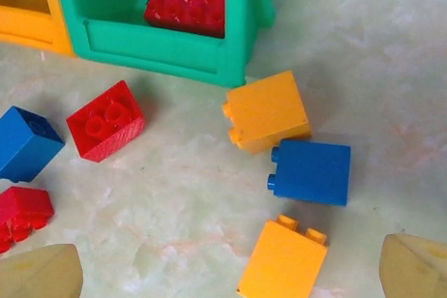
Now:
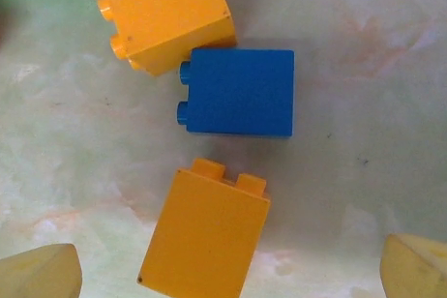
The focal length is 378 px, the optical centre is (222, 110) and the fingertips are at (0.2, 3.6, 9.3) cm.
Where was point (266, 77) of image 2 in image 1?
[330, 164]
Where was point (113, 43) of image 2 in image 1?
[230, 133]
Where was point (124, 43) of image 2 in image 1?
[238, 134]
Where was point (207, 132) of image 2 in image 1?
[287, 197]
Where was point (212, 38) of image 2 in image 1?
[295, 133]
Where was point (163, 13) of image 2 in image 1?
[264, 117]
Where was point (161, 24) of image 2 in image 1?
[263, 124]
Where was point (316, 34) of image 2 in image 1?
[370, 133]
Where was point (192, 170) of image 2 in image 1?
[276, 222]
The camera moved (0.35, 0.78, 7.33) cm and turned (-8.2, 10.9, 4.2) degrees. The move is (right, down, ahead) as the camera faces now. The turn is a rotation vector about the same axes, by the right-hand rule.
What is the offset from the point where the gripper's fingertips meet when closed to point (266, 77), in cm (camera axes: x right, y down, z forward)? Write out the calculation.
Match in image 1: (330, 164)
Lens distortion: small
Corrected for the turn = (330, 164) rotated by (8.2, -10.9, -4.2) degrees = (256, 103)
Disparity in y = 103 - 77 = 26 px
Pixels from centre = 103 - 110 = -7 px
Depth = (focal length * move down - pixels from centre * move ahead) / disparity = (378 * 0.78 - (-7) * 7.33) / 26 = (294.84 - (-51.31)) / 26 = 346.15 / 26 = 13.3 cm
Right of the camera = (x - centre x) * depth / focal length = (266 - 222) * 13.3 / 378 = 1.5 cm
Down from the camera = (y - centre y) * depth / focal length = (77 - 110) * 13.3 / 378 = -1.2 cm
Offset = (right, down, depth) - fingertips = (1.5, -1.2, 13.3) - (0.2, 3.6, 9.3) = (1.3, -4.8, 4.0) cm
Between the fingers? no
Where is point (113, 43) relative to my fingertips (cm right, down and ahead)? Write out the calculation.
Match in image 1: (230, 133)
Lens distortion: small
Corrected for the turn = (230, 133) rotated by (8.2, -10.9, -4.2) degrees = (157, 81)
Disparity in x = 157 - 113 = 44 px
Pixels from centre = 157 - 222 = -65 px
Depth = (focal length * move right - pixels from centre * move ahead) / disparity = (378 * 0.35 - (-65) * 7.33) / 44 = (132.3 - (-476.45)) / 44 = 608.75 / 44 = 13.8 cm
Right of the camera = (x - centre x) * depth / focal length = (113 - 222) * 13.8 / 378 = -4.0 cm
Down from the camera = (y - centre y) * depth / focal length = (43 - 110) * 13.8 / 378 = -2.4 cm
Offset = (right, down, depth) - fingertips = (-4.0, -2.4, 13.8) - (0.2, 3.6, 9.3) = (-4.2, -6.0, 4.5) cm
Between the fingers? no
